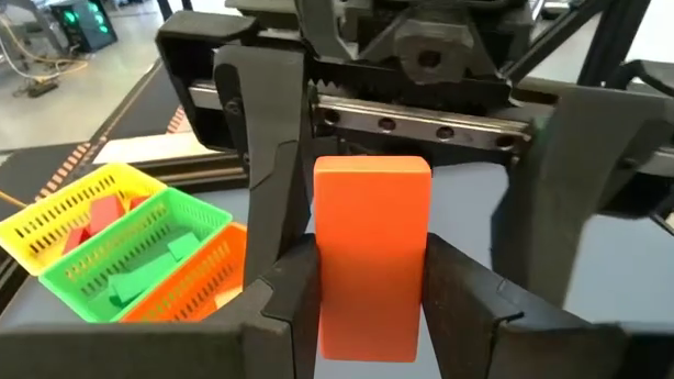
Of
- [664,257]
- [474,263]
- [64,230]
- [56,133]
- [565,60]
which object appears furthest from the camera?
[56,133]

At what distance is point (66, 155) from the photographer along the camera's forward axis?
2.265 meters

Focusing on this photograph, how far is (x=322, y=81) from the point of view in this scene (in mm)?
127

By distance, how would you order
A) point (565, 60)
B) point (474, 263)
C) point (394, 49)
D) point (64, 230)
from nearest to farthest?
point (474, 263) < point (394, 49) < point (64, 230) < point (565, 60)

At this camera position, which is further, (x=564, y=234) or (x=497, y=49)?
(x=497, y=49)

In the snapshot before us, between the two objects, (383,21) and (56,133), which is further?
(56,133)

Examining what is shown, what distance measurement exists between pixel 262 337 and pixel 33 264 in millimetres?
434

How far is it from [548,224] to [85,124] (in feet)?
10.340

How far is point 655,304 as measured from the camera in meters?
0.320

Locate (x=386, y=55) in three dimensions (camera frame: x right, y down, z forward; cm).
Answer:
(1.7, -4.4, 11.8)

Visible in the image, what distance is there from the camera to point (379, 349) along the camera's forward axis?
0.339 feet

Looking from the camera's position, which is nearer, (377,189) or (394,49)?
(377,189)

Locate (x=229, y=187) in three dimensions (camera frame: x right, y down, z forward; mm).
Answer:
(-148, -3, 493)

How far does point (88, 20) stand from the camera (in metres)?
3.779

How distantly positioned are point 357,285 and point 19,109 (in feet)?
12.532

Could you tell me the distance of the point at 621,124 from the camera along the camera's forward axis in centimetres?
9.0

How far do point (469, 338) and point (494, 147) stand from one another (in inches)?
2.88

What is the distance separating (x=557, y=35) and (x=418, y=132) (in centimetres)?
41.0

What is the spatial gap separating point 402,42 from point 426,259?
6.5 cm

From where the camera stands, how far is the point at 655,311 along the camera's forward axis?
0.315 metres

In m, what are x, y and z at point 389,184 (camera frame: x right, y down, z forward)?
(0.013, -0.001, 0.089)

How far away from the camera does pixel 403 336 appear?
0.333 ft

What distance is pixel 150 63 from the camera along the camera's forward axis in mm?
3456
